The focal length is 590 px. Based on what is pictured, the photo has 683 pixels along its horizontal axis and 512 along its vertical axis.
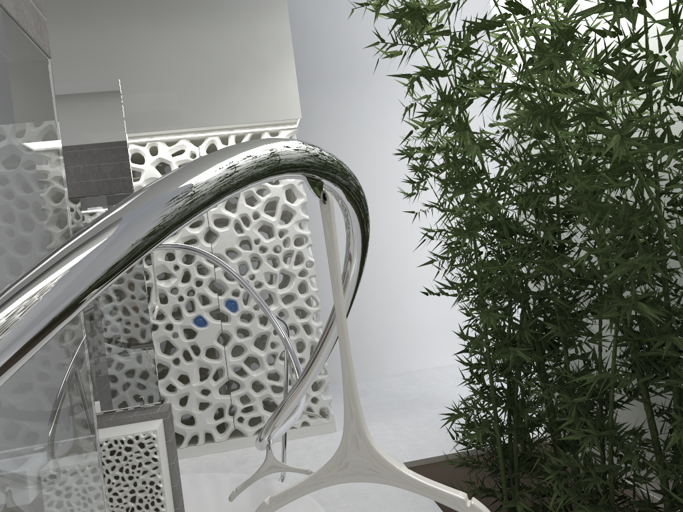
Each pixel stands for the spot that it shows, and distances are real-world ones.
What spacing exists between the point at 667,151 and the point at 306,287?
413 centimetres

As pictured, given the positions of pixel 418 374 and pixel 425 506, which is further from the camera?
pixel 418 374

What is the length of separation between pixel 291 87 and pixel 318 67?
296 centimetres

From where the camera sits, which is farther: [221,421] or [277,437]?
[221,421]

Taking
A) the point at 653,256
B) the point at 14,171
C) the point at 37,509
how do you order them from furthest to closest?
the point at 653,256 → the point at 14,171 → the point at 37,509

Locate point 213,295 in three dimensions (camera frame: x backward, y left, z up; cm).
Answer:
(-587, 127, -39)

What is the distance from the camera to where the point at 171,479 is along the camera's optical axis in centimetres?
346

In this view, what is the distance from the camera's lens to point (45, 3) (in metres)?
5.26

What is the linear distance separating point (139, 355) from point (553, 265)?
2438 millimetres

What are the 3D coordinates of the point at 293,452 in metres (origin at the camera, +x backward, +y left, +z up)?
(-5.54, 0.45, -1.84)

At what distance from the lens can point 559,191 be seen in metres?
3.17

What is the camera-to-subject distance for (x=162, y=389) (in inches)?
227

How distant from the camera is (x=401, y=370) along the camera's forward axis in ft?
27.8

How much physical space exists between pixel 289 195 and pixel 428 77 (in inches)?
144

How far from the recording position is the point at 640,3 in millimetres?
2238

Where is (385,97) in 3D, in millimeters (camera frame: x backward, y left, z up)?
(-8511, -638, 2289)

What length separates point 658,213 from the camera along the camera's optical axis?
2311mm

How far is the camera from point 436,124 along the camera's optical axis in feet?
10.3

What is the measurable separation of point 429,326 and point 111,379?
5676 mm

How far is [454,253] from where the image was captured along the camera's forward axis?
14.8 ft

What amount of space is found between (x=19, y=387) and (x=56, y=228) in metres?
0.60

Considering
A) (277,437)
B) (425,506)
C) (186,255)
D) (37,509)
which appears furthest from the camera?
(186,255)

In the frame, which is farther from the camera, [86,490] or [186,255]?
[186,255]
